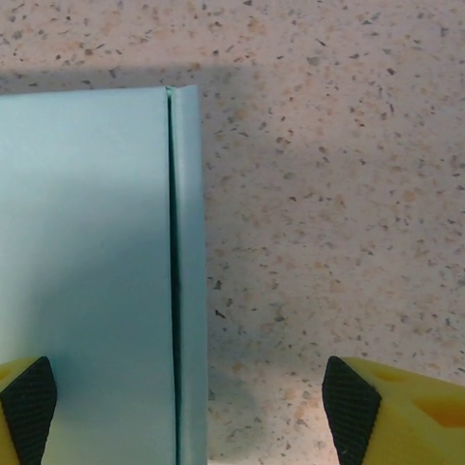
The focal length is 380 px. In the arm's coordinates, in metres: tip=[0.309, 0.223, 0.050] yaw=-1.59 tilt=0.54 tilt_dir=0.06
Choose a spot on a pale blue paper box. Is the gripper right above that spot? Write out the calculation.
Pale blue paper box: pixel (39, 217)
Where the gripper would land: (190, 368)
Gap right in the image ~ -0.040 m
Gap up in the image ~ 0.041 m
Image right, in the arm's axes = (cos(yaw), sin(yaw)) = (cos(-1.59), sin(-1.59)) = (-0.019, -1.000)
Image up, in the arm's axes = (-sin(yaw), cos(yaw)) = (1.000, -0.019)
Move = gap right * image right + gap up * image up = -0.040 * (-0.019, -1.000) + 0.041 * (1.000, -0.019) = (0.042, 0.039) m
Goal = tip + move = (0.309, 0.223) + (0.042, 0.039) = (0.351, 0.262) m
Length of the move = sqrt(0.042**2 + 0.039**2) = 0.057 m
Lined up (within 0.02 m)? 0.057 >= 0.02, so no
